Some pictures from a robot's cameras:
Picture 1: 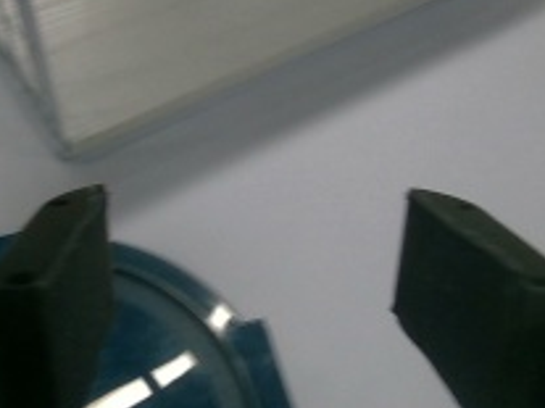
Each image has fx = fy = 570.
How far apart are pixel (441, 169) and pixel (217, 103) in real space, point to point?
5.0 inches
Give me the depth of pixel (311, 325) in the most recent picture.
10.1 inches
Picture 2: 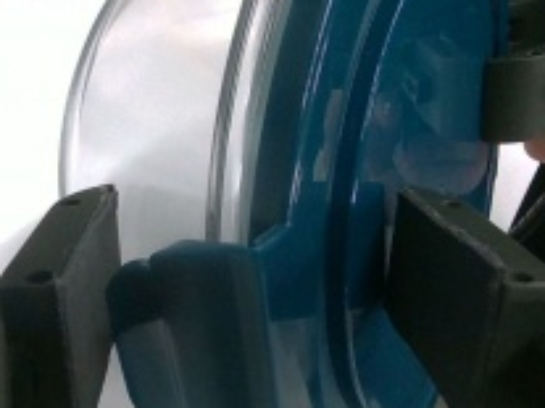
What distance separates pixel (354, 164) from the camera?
3.9 inches
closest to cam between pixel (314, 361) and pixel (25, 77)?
Pixel (314, 361)
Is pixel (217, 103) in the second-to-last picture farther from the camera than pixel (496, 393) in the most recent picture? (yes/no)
Yes
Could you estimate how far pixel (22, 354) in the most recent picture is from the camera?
2.9 inches
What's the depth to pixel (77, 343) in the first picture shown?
3.3 inches
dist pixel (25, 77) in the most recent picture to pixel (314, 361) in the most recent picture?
6.2 inches
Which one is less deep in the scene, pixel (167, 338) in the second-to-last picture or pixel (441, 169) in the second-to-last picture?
Pixel (167, 338) in the second-to-last picture
